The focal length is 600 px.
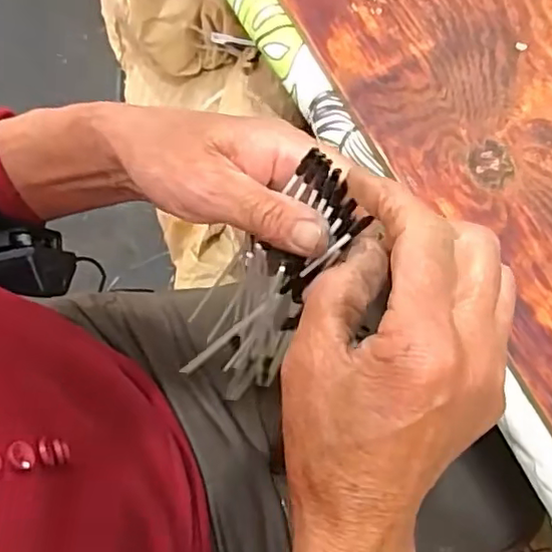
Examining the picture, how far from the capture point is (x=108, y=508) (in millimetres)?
318

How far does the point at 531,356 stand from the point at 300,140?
0.186 metres

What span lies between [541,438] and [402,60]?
0.863ft

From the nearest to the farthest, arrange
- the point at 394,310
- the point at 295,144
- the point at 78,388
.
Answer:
the point at 394,310, the point at 295,144, the point at 78,388

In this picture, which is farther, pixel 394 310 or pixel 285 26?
pixel 285 26

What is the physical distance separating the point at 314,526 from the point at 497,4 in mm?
372

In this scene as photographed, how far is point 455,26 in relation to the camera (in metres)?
0.412

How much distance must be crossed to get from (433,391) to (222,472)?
33.4 centimetres

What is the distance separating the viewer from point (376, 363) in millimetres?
202

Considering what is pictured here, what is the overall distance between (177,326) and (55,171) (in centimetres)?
24.3

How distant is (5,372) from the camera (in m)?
0.275

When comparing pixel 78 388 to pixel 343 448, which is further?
pixel 78 388

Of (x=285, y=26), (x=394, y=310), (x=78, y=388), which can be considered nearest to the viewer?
(x=394, y=310)

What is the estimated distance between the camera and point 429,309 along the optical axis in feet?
0.649

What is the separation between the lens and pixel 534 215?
0.362 meters

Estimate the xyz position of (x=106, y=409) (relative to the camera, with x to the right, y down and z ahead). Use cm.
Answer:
(-9.6, 7.9, 35.7)

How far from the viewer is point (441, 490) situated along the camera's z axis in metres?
0.508

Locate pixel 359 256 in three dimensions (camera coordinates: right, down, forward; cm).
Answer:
(3.4, -0.7, 23.8)

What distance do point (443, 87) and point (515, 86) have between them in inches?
1.90

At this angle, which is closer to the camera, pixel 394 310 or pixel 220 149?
pixel 394 310

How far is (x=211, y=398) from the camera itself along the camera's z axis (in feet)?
1.713

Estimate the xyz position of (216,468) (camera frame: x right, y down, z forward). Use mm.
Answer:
(-47, 158, 491)

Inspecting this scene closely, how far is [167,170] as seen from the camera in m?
0.283
